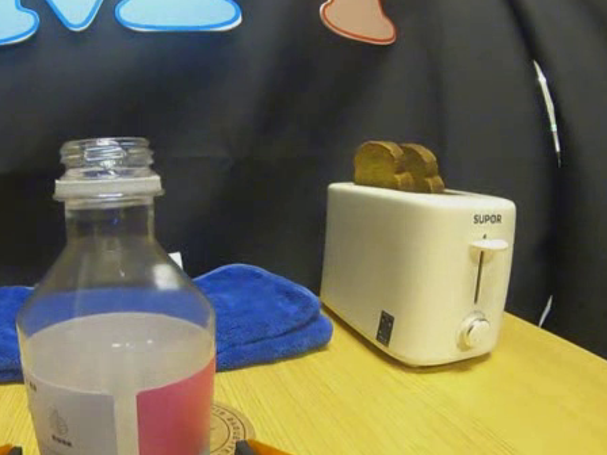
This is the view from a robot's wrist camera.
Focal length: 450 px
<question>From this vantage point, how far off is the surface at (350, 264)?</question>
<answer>0.469 meters.</answer>
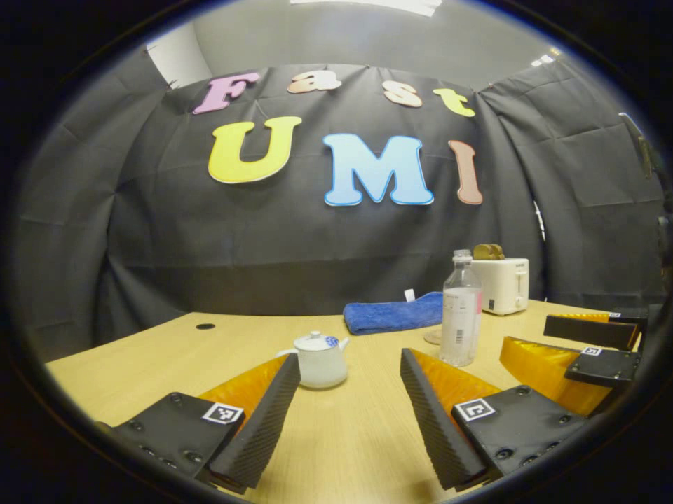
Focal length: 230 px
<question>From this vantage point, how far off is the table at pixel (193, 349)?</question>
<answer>0.346 meters.</answer>
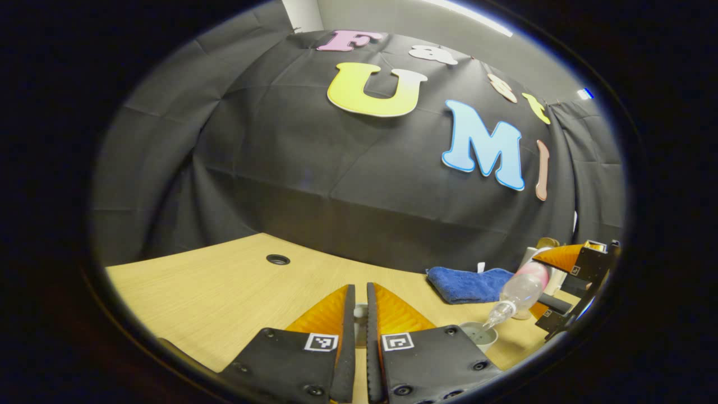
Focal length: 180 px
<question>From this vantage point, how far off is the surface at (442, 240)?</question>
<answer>0.501 meters.</answer>
